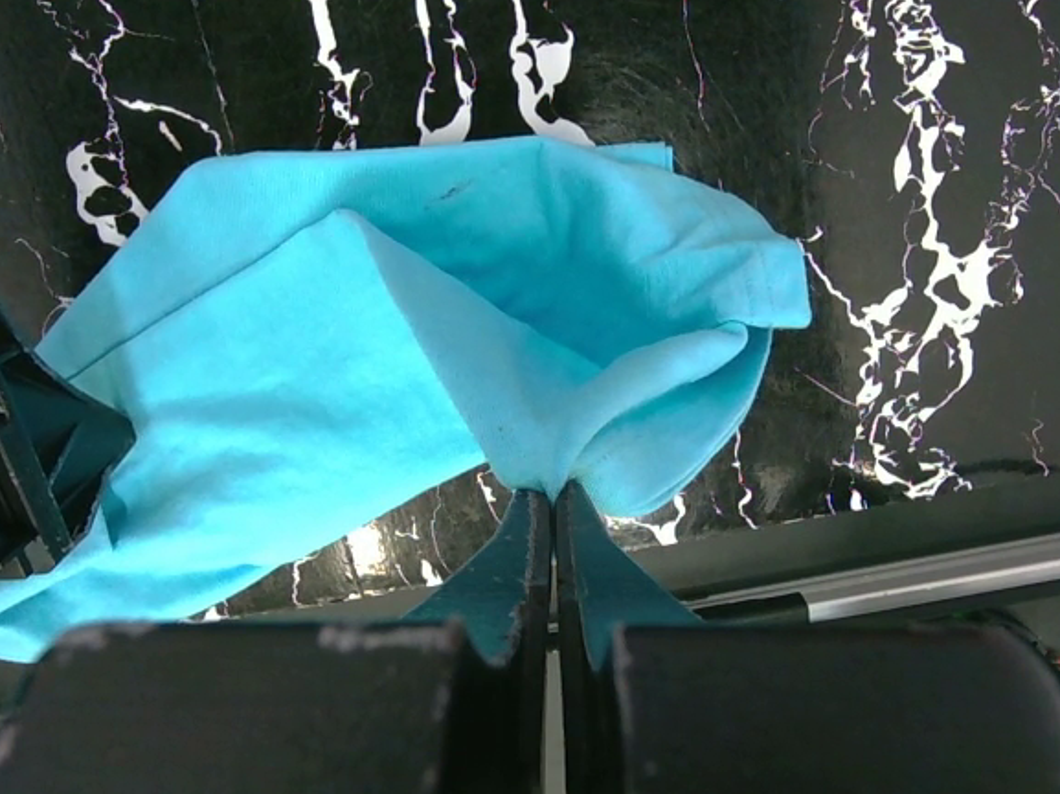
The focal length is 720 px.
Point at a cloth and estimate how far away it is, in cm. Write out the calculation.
Pixel: (331, 329)
Edges: (313, 154), (397, 504)
Size in pixels = √((397 - 313)² + (504 - 154)²) = 360 px
Actual size ≈ 13.2 cm
Depth = focal length × actual size / size in pixels = 720 × 13.2 / 360 = 26.4 cm
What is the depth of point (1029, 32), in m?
0.260
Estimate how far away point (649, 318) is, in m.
0.221
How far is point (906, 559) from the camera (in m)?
0.333
